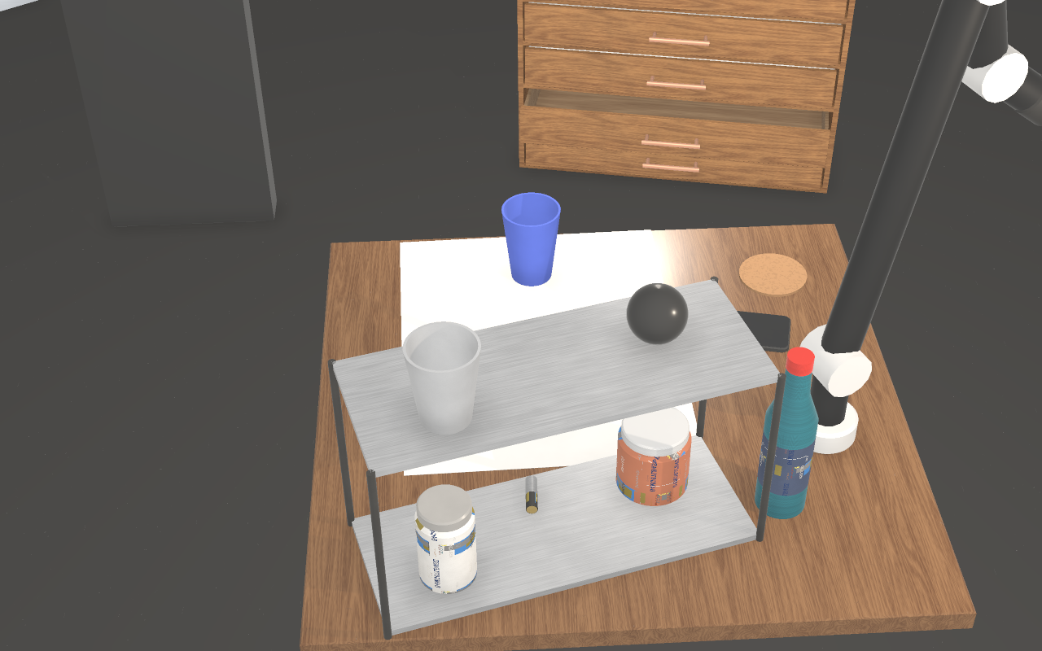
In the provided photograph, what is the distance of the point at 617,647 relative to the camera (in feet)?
8.567

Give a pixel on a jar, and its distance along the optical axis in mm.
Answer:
(654, 456), 1717 mm

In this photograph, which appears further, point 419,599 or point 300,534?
point 300,534

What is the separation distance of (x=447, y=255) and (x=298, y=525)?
88.7cm

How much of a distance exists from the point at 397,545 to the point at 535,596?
0.175 metres

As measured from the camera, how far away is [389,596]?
1668 millimetres

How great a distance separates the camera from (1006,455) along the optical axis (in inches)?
116.78

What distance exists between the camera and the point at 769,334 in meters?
2.012

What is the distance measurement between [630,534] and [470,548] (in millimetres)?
208

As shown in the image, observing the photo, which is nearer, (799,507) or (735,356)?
(735,356)

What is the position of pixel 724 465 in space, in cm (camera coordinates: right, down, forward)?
(25.0, 17.3, 183.3)

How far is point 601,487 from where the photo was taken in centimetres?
179.6

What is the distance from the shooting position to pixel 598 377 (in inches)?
62.06

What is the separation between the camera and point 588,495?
1786 millimetres

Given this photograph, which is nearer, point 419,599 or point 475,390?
point 475,390

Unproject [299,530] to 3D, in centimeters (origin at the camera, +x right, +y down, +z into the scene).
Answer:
(-42.2, 39.1, 282.9)

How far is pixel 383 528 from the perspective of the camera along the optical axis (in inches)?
68.79

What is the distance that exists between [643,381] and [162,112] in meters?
2.121
